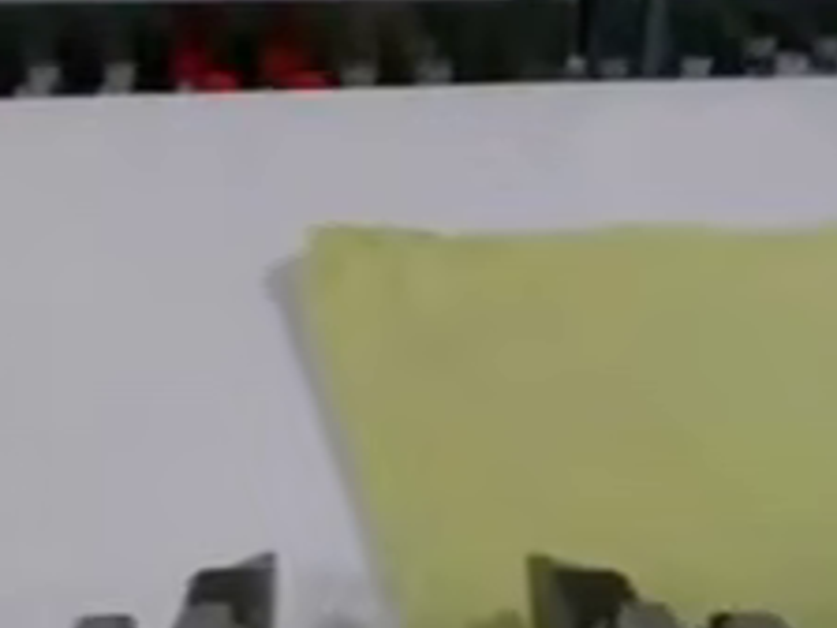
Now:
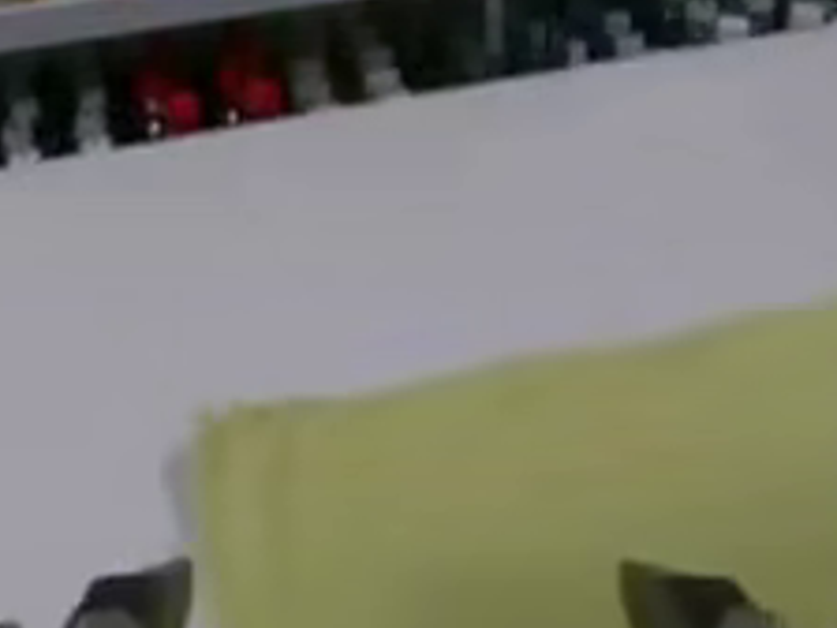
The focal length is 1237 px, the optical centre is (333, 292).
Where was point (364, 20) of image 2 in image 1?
[425, 31]
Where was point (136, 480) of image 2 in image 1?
[159, 512]
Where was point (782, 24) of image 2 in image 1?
out of view
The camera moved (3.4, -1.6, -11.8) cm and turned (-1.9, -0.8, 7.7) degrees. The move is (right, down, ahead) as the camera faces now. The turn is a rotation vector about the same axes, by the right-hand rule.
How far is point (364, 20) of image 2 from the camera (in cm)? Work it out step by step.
Same point in image 1: (425, 31)
Lens distortion: small
With the camera's turn undone = (425, 31) rotated by (1.9, 0.8, -7.7) degrees = (404, -24)
Shift in y = -24 - 20 = -44 px
Pixels from centre = -24 - 292 = -316 px
Depth = (focal length * move down - pixels from centre * move ahead) / shift = (1237 * (-1.6) - (-316) * (-11.8)) / (-44) = (-1979.2 - 3728.8) / (-44) = -5708 / (-44) = 129.7 cm
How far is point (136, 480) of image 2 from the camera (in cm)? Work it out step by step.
Same point in image 1: (159, 512)
Lens distortion: small
With the camera's turn undone = (159, 512) rotated by (1.9, 0.8, -7.7) degrees = (206, 490)
Shift in x = 206 - 136 = 70 px
Pixels from centre = 206 - 333 = -127 px
Depth = (focal length * move right - pixels from centre * move ahead) / shift = (1237 * 3.4 - (-127) * (-11.8)) / 70 = (4205.8 - 1498.6) / 70 = 2707.2 / 70 = 38.7 cm
